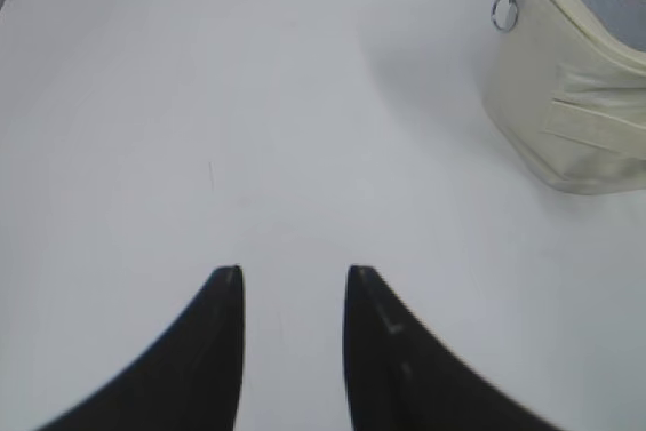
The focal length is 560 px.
In the direction the gripper is pointing, how far off is the bag at (577, 92) in cm? Round it. Digits only. -> 28
How far to the side of the end effector does the bag at (577, 92) lie in cm? Round it. -> 20 to the right
